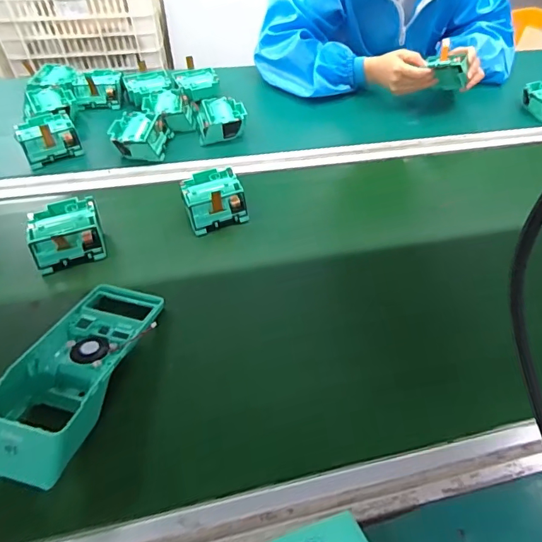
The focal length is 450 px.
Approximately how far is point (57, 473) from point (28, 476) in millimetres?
20

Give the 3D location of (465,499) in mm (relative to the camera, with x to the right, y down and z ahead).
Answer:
(165, 184, 411)

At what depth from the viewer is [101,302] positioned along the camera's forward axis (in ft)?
1.813

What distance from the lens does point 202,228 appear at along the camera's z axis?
23.63 inches

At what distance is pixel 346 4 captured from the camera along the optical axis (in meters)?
0.774

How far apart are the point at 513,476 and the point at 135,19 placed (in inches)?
55.16

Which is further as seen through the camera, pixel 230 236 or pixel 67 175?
pixel 67 175

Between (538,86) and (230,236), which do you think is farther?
(538,86)

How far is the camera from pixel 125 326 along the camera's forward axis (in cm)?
50.8

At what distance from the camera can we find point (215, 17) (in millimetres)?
1420

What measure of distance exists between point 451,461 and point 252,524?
0.178 m

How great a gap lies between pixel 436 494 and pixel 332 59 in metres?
0.656

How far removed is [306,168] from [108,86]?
15.38 inches

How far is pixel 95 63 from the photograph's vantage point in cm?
134.2

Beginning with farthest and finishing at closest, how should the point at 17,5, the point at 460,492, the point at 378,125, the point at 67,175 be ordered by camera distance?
the point at 17,5 → the point at 378,125 → the point at 67,175 → the point at 460,492

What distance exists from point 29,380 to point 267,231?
302mm

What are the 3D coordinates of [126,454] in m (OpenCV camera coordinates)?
(-0.124, 0.152, 0.452)

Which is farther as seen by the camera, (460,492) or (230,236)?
(230,236)

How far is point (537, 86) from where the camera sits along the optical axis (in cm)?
74.8

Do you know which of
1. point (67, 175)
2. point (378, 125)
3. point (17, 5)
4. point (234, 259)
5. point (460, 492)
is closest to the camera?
point (460, 492)

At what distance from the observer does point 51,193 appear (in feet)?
2.103

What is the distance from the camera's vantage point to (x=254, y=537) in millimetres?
410

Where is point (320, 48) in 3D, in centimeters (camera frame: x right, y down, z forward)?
(9.0, -40.8, 75.5)
